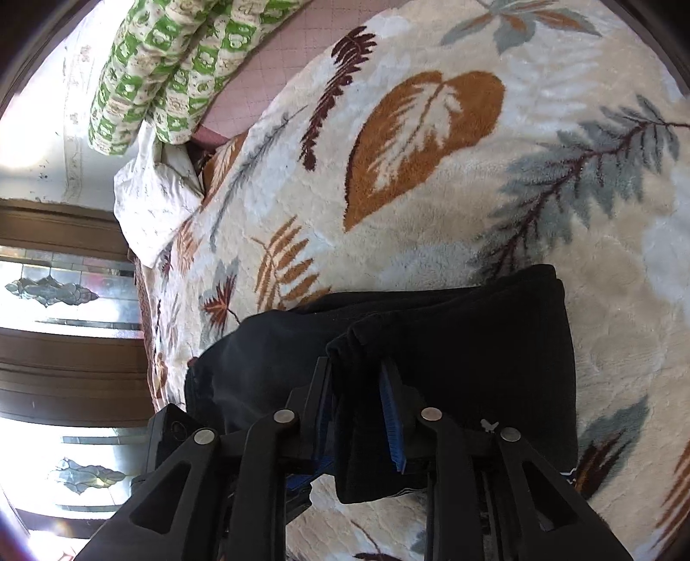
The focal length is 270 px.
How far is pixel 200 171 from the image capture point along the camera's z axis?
1.414 feet

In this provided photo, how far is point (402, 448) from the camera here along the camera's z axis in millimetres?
69

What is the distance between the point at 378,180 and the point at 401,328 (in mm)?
112

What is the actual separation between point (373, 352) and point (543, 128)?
0.168 meters

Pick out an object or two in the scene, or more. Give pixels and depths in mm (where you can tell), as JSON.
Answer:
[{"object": "white pillow", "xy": [151, 194], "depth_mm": 396}, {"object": "green-and-white patterned quilt", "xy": [173, 65]}, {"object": "blanket", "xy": [431, 173], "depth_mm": 155}, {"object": "pants", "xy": [475, 328], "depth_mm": 120}]

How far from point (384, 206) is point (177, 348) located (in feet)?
1.544

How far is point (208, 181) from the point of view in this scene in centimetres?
42.6

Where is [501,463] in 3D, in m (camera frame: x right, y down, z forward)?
(0.042, 0.047, 0.055)

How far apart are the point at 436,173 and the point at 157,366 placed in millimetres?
778

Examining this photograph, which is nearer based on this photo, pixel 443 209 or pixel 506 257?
pixel 506 257

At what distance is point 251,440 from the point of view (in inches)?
2.57

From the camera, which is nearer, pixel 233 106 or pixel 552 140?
pixel 552 140

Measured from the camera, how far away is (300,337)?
0.180 metres

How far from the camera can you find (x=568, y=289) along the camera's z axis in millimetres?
101

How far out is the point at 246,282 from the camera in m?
0.290

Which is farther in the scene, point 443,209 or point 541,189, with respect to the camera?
point 443,209

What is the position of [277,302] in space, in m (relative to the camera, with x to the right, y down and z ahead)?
(-0.071, 0.005, 0.248)

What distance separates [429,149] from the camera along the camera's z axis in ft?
0.511
